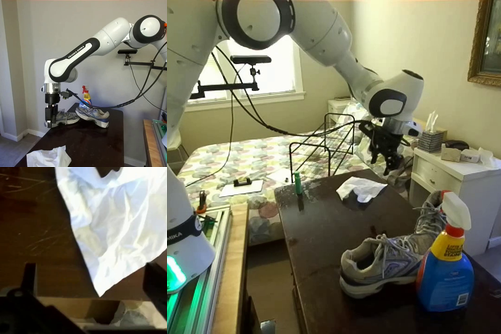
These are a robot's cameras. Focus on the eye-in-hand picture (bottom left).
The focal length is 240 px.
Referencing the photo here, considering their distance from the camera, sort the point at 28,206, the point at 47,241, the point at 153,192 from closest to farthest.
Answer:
the point at 28,206
the point at 47,241
the point at 153,192

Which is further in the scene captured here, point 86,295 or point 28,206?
point 86,295

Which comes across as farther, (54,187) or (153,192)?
(153,192)

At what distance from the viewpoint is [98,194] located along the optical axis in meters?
0.309

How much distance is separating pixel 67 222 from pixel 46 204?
0.037m

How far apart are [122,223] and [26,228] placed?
0.132 m

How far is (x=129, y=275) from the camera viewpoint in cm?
37.7

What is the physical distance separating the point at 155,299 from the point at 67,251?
177 millimetres

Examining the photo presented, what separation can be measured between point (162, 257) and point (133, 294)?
0.235ft

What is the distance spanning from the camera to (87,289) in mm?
353

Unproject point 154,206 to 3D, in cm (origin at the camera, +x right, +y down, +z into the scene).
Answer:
(9.7, -6.1, 35.1)

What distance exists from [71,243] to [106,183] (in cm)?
8.7

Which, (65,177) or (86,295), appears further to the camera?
(86,295)

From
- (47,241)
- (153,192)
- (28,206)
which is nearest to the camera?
(28,206)

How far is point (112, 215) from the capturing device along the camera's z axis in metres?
0.326

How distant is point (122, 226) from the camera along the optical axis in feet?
1.107

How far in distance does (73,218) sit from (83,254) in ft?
0.175

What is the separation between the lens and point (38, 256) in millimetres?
305

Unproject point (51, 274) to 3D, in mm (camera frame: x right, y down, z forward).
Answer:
(-44, 33, 321)

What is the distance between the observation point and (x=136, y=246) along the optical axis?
35.7 cm

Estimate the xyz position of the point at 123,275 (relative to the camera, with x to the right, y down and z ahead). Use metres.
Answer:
(0.057, 0.037, 0.364)

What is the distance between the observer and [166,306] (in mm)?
144

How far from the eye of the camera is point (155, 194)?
13.61 inches
